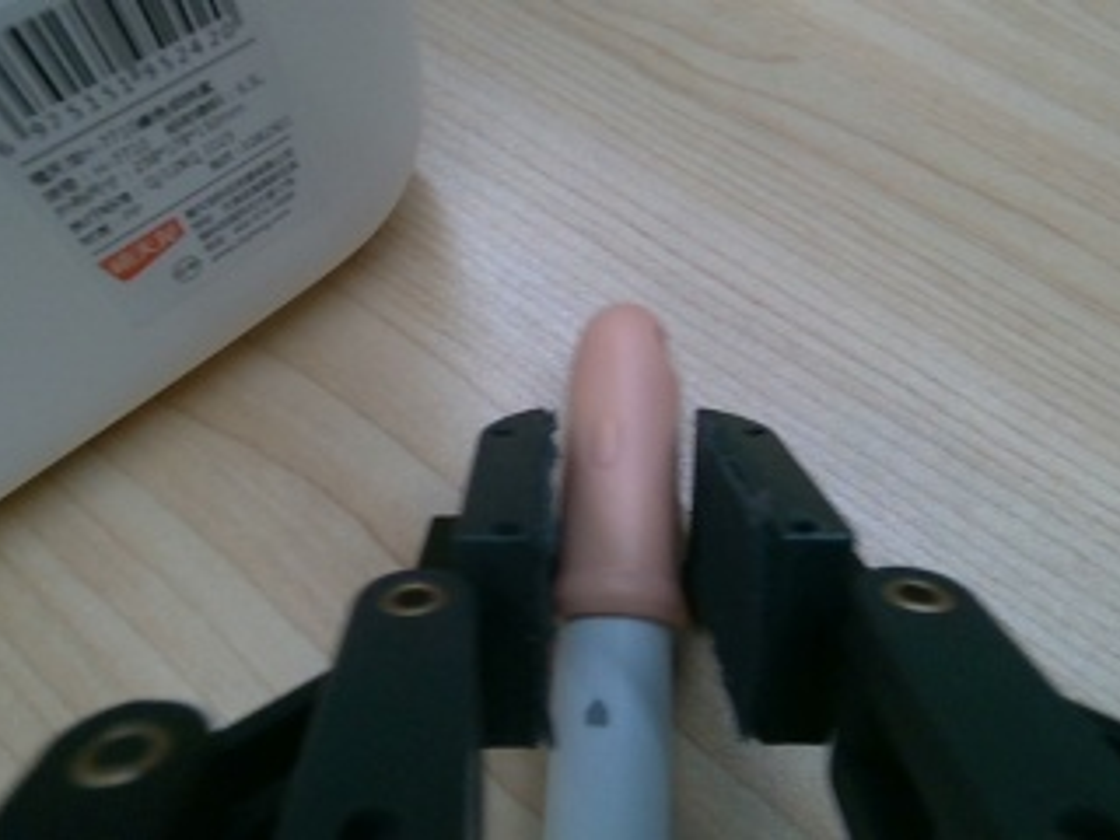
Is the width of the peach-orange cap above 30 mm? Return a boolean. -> false
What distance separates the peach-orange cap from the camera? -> 85 mm
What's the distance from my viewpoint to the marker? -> 82 mm
